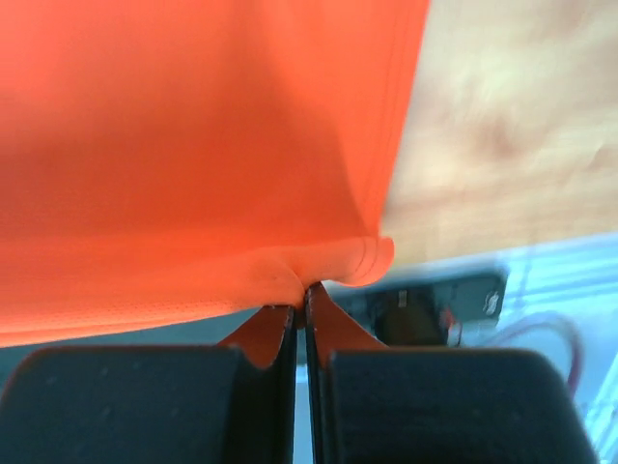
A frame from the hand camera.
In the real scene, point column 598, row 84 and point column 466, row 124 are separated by 4 inches, point to point.
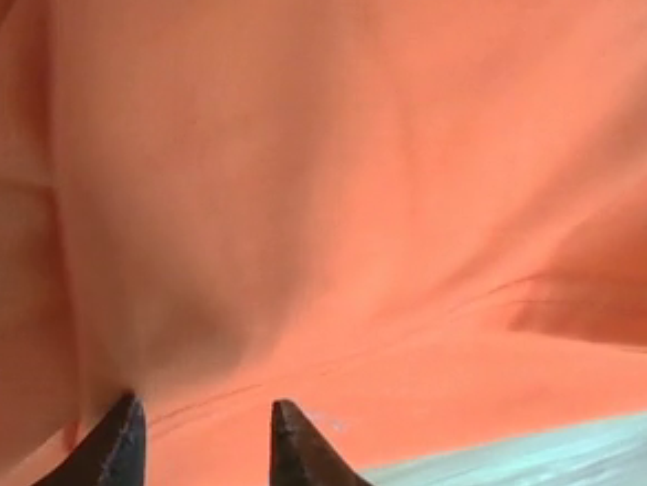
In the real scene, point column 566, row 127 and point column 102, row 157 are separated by 3 inches, point to point.
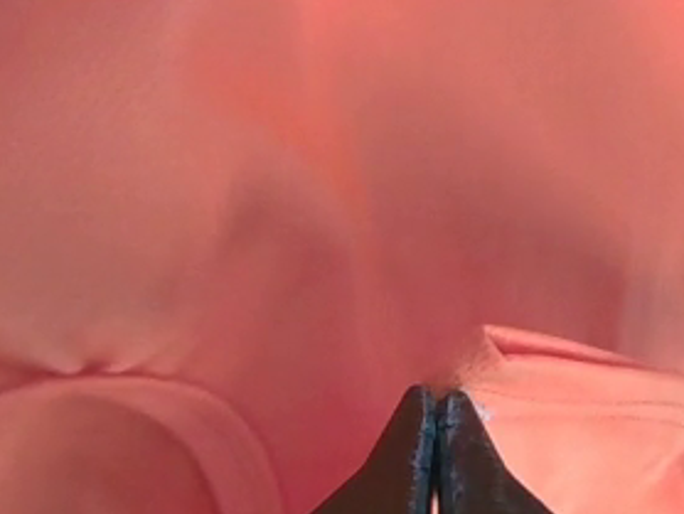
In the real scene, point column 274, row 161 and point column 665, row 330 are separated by 5 inches, point to point.
